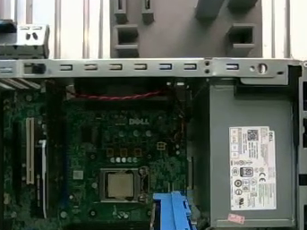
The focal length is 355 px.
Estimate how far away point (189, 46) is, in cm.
48.2
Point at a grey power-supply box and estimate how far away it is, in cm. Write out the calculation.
Pixel: (250, 160)
Endpoints: (246, 226), (254, 87)
Span in the image = √((254 - 246)² + (226 - 87)²) = 139 px
Real span ≈ 12.9 cm
Distance = focal length × real span / span in the image = 355 × 12.9 / 139 = 32.9 cm
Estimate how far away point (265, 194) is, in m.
0.329
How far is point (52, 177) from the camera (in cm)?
41.1
